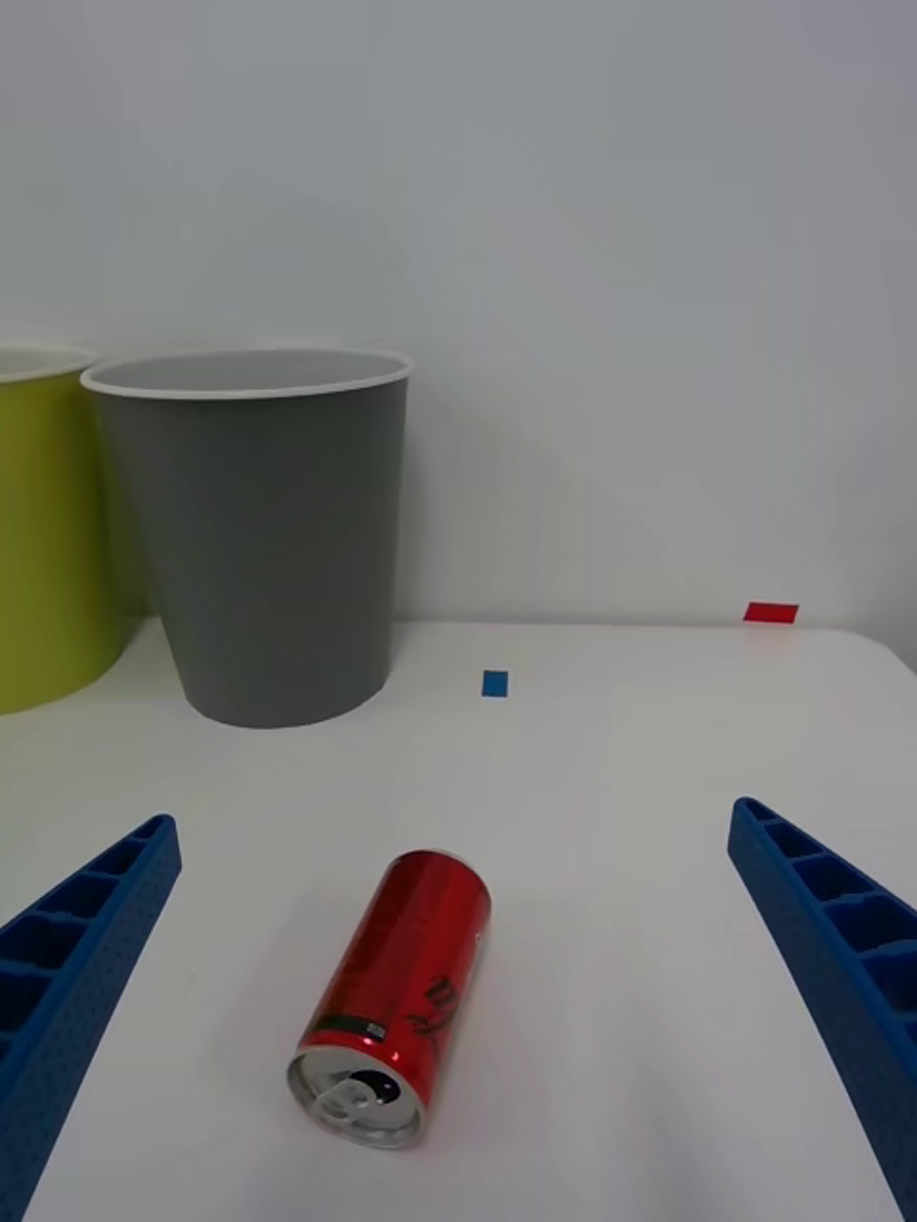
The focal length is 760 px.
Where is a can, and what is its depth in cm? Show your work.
Location: (398, 993)
Edges: (333, 977), (456, 1016)
Size in pixels = sqrt((456 - 333)^2 + (1016 - 977)^2) = 129 px
Actual size: about 5.0 cm
Distance from the camera = focal length * actual size / size in pixels = 760 * 5.0 / 129 = 29.5 cm
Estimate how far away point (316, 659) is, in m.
0.496
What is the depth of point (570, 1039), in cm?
31.4
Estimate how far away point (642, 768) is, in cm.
47.7
